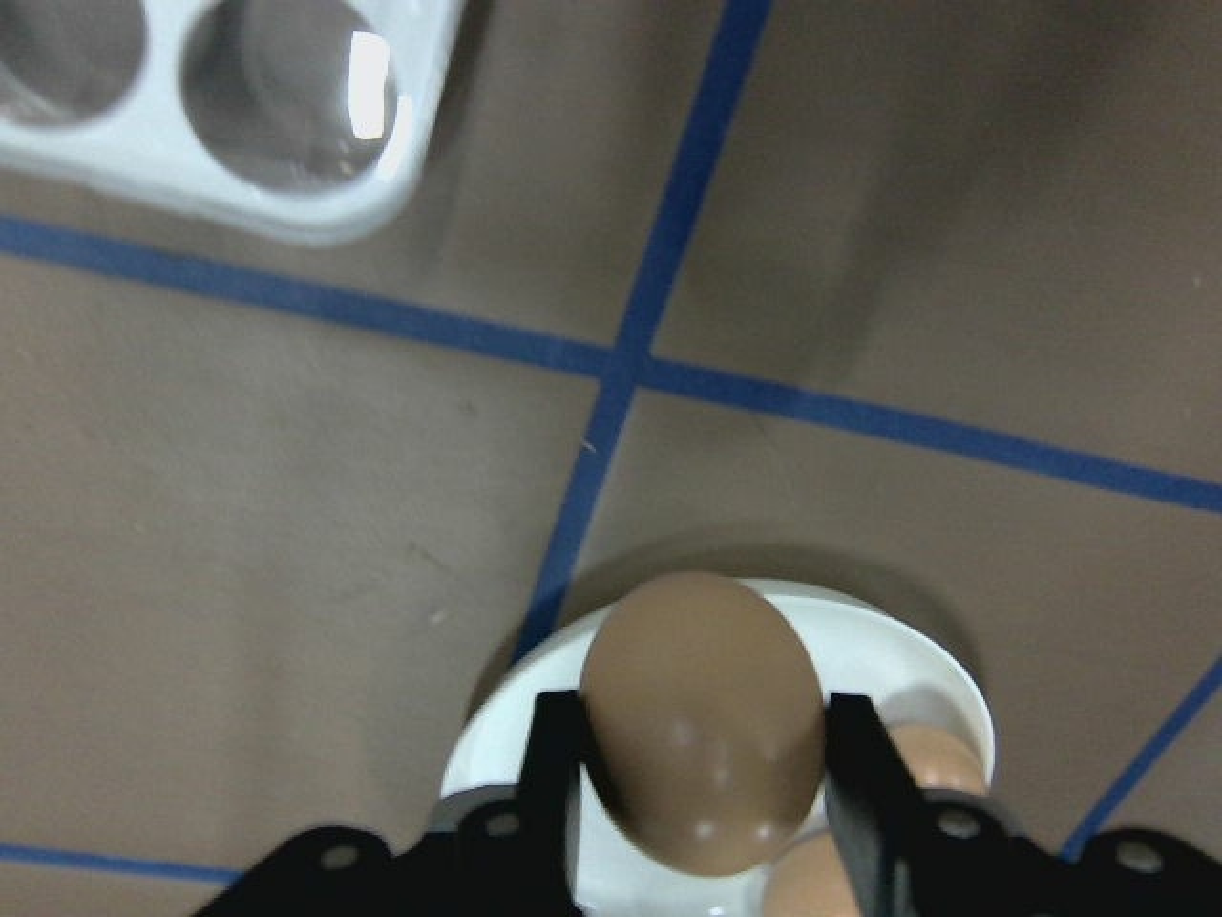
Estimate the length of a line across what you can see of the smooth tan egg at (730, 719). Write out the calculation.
Actual size ≈ 3.7 cm
Opposite edges: (595, 737), (822, 708)
Size in pixels = √((822 - 595)² + (737 - 708)²) = 229 px
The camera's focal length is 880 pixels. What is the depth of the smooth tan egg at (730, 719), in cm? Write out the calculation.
Distance = focal length × actual size / size in pixels = 880 × 3.7 / 229 = 14.2 cm
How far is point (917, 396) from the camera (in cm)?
24.5
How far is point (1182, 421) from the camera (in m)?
0.256
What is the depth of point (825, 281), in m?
0.226
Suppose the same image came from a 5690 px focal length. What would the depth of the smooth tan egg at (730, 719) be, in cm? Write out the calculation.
Distance = focal length × actual size / size in pixels = 5690 × 3.7 / 229 = 91.9 cm
